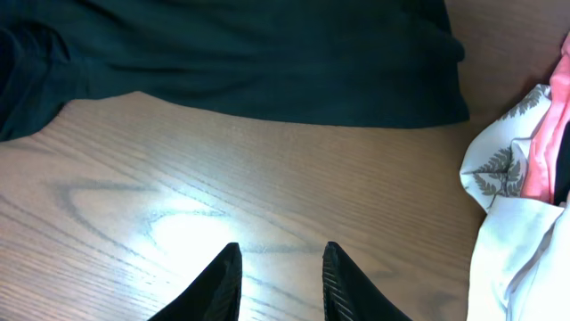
pixel <525, 261> camera distance:
0.295 m.
pixel <552, 141> camera distance:
0.284 m.
pixel <515, 261> camera distance:
0.299 m.
pixel <272, 303> camera distance:
0.319 m.
pixel <99, 45> camera distance:
0.300 m.
